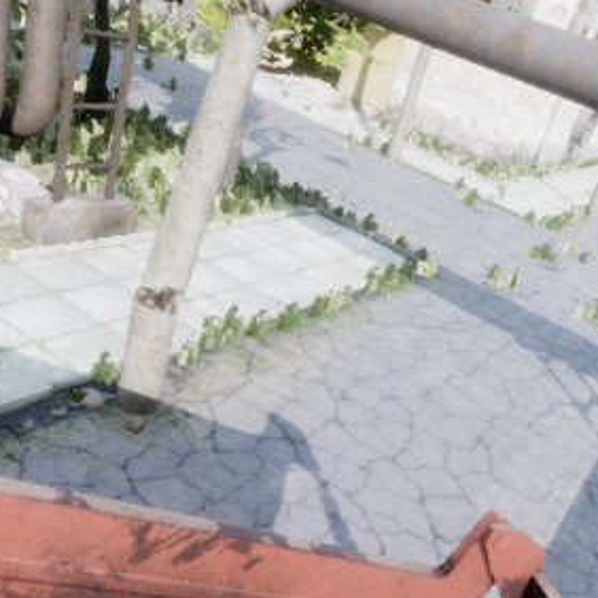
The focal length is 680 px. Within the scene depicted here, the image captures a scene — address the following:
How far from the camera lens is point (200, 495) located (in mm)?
7360

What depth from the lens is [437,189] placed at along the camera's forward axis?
22909mm

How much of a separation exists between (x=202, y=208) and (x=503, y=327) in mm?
8158

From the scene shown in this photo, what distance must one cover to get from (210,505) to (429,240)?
11735 mm

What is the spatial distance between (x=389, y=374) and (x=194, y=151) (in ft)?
16.2

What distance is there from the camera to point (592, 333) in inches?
574

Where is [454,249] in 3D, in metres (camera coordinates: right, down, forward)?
(4.14, -1.29, 17.46)

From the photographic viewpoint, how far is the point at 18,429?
7701 mm

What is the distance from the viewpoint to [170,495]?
727 centimetres

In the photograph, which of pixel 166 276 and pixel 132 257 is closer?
pixel 166 276

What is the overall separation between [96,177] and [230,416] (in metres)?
8.17

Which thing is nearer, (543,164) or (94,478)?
(94,478)

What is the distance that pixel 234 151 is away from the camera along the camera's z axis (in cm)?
1577

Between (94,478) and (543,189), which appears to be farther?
(543,189)

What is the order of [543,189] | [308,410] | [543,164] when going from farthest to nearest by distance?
[543,164] > [543,189] > [308,410]

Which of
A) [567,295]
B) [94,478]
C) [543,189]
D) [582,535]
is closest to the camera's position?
[94,478]

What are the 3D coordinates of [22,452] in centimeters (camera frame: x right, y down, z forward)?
(-275, 159, 740)

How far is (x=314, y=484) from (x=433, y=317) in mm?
6077

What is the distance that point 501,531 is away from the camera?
3.02 m

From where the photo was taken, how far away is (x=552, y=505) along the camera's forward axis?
851 centimetres

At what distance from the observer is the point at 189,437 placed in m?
8.18

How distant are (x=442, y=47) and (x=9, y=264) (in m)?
7.14

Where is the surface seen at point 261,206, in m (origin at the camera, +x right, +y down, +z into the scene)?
(-0.72, -2.02, 15.55)
